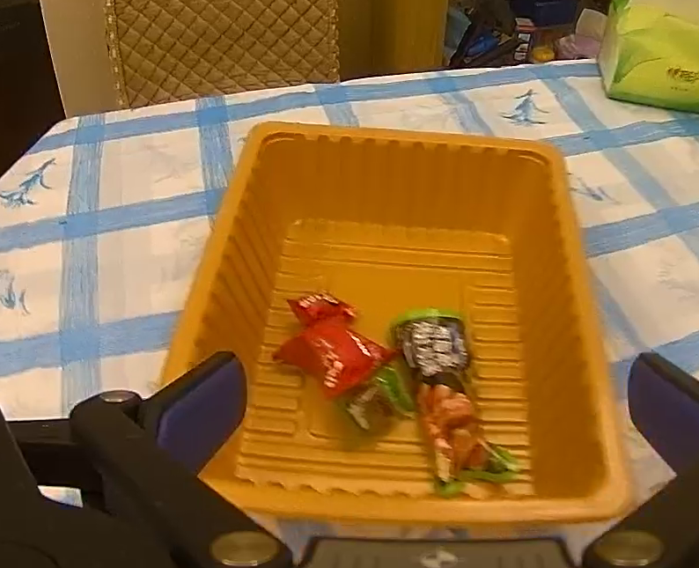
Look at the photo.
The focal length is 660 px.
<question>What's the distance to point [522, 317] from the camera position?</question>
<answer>0.404 m</answer>
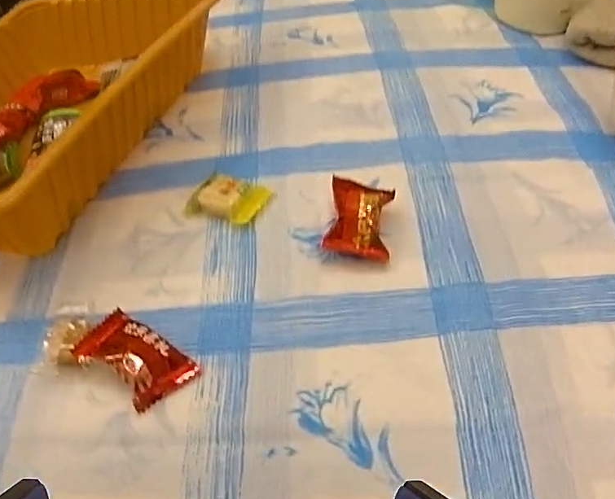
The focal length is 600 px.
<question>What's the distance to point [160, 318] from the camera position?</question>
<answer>0.289 m</answer>
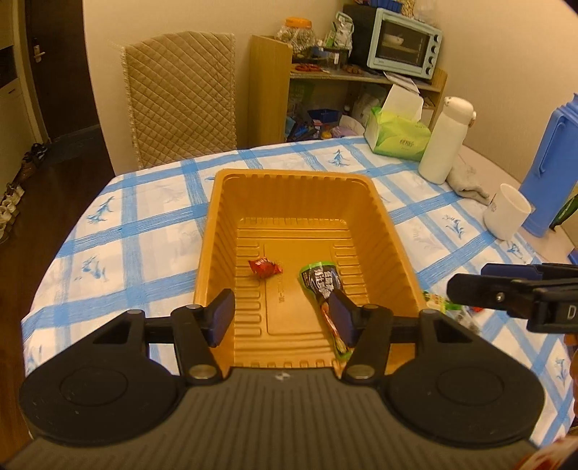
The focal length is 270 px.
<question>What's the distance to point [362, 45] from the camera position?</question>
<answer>0.952 m</answer>
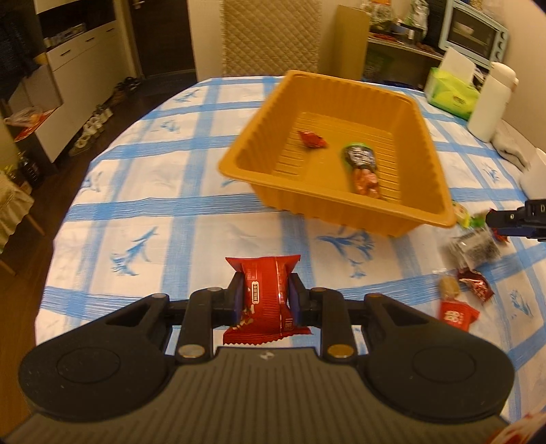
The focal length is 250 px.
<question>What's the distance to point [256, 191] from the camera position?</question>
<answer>0.242 m</answer>
